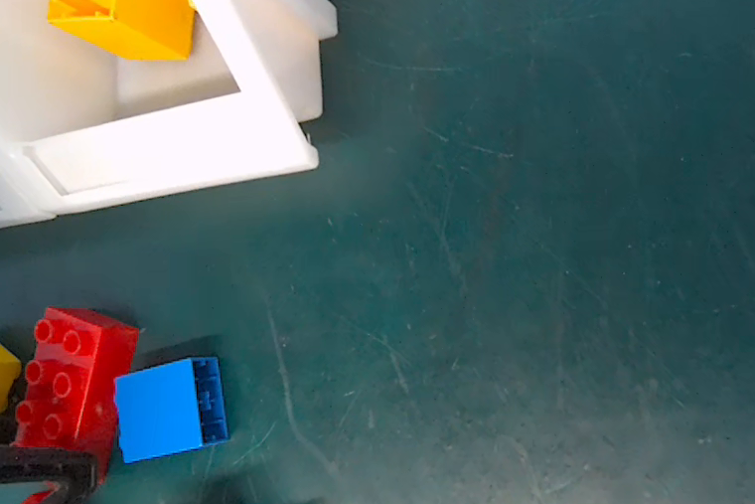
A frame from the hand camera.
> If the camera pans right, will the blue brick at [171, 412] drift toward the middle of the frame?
no
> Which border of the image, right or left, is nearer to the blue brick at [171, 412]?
left
